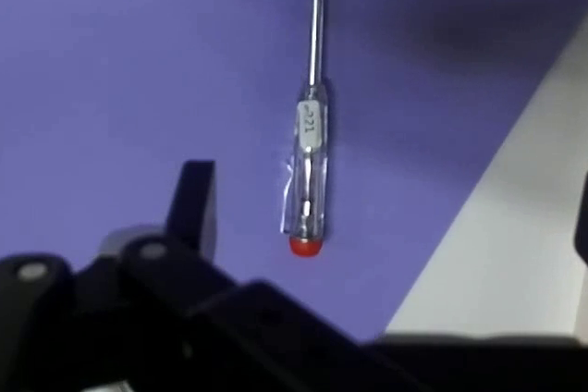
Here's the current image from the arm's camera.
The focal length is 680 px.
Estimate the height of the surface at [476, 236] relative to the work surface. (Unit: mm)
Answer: 0 mm.
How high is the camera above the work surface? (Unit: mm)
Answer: 290 mm.
